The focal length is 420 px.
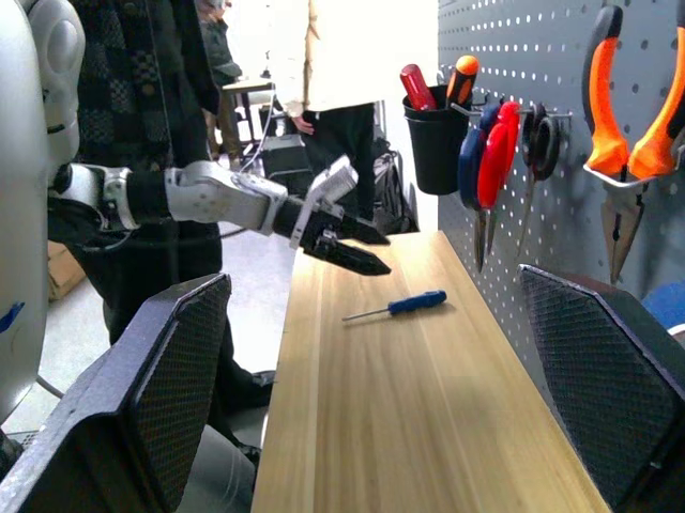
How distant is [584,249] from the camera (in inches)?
12.54

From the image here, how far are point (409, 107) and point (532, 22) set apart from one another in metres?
0.160

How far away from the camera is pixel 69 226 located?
0.421 metres

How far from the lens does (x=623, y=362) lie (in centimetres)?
6.7

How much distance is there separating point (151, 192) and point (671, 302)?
442 mm

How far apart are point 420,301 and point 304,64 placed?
1.087 metres

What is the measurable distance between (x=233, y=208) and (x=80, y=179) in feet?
0.501

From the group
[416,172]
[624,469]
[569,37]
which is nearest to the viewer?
[624,469]

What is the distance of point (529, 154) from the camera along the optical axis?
1.097ft

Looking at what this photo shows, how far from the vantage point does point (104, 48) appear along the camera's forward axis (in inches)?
26.99

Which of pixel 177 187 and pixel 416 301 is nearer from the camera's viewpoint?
pixel 177 187

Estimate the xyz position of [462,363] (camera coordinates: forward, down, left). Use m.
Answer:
(0.493, 0.127, -0.148)

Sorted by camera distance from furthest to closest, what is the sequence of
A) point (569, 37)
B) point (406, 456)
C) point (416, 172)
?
point (416, 172) → point (406, 456) → point (569, 37)

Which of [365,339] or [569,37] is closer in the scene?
[569,37]

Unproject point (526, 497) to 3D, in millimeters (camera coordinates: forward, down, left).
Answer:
(341, 198, -155)

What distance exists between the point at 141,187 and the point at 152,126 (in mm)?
391

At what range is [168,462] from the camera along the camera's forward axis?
0.068m

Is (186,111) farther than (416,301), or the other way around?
(186,111)

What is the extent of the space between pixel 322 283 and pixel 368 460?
34.0 centimetres

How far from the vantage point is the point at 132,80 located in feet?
2.413

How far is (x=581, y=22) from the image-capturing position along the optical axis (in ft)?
0.949

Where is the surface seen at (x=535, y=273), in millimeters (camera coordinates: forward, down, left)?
(98, 4, -46)

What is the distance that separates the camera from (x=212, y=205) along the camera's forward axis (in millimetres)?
454
